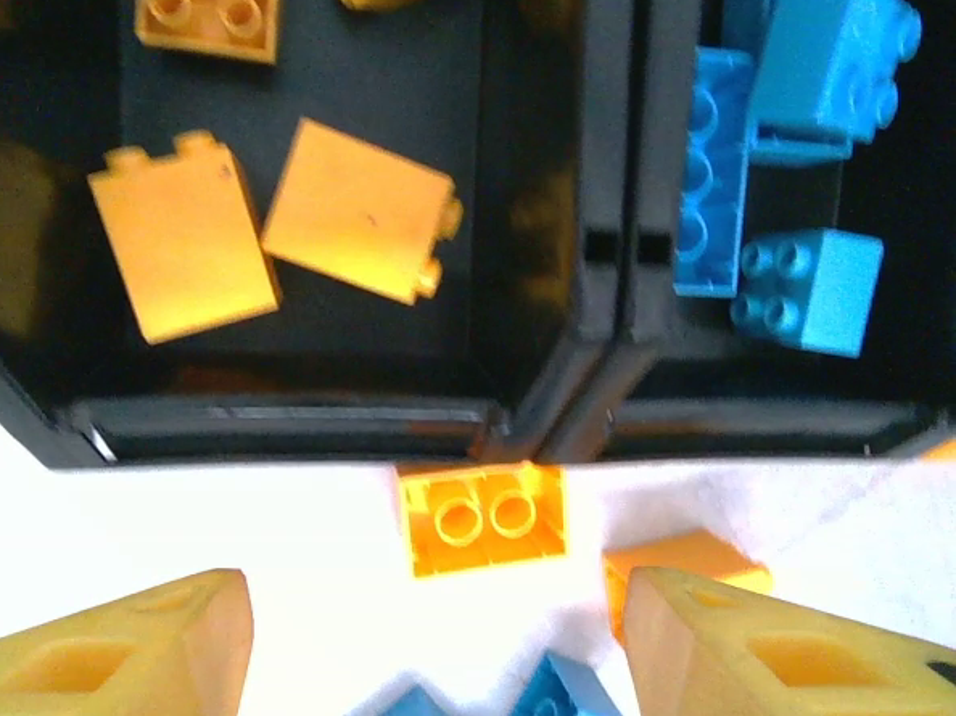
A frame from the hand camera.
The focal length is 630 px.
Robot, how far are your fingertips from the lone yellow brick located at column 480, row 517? 0.089 m
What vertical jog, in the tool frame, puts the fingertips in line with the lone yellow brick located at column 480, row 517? down 0.046 m
